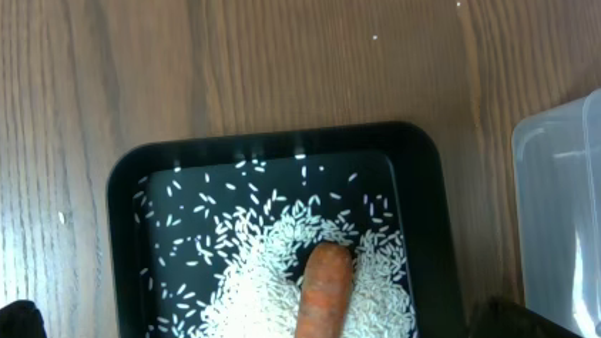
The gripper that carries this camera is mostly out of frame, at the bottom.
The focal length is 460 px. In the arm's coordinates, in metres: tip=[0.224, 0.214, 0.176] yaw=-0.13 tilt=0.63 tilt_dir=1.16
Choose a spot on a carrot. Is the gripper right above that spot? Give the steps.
Carrot: pixel (329, 265)
Going straight down, the gripper lands at: (190, 260)
Error right in the image ≈ 0.078 m
Error up in the image ≈ -0.002 m
Image right, in the arm's axes = (cos(yaw), sin(yaw)) = (cos(-0.13), sin(-0.13)) = (0.992, -0.130)
Image up, in the arm's axes = (-sin(yaw), cos(yaw)) = (0.130, 0.992)
Move = error right * image right + error up * image up = 0.078 * (0.992, -0.130) + (-0.002) * (0.130, 0.992) = (0.077, -0.012) m
Goal = tip + move = (0.224, 0.214) + (0.077, -0.012) = (0.301, 0.202) m
Length of the move = sqrt(0.077^2 + (-0.012)^2) = 0.078 m
Lined up (within 0.02 m)? 0.078 >= 0.02, so no
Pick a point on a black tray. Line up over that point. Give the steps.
Black tray: pixel (392, 147)
Going straight down, the gripper lands at: (190, 260)
Error right in the image ≈ 0.126 m
Error up in the image ≈ 0.071 m
Image right, in the arm's axes = (cos(yaw), sin(yaw)) = (cos(-0.13), sin(-0.13)) = (0.992, -0.130)
Image up, in the arm's axes = (-sin(yaw), cos(yaw)) = (0.130, 0.992)
Move = error right * image right + error up * image up = 0.126 * (0.992, -0.130) + 0.071 * (0.130, 0.992) = (0.134, 0.054) m
Goal = tip + move = (0.224, 0.214) + (0.134, 0.054) = (0.358, 0.268) m
Length of the move = sqrt(0.134^2 + 0.054^2) = 0.144 m
Lined up to begin with (within 0.02 m)? 0.144 >= 0.02, so no
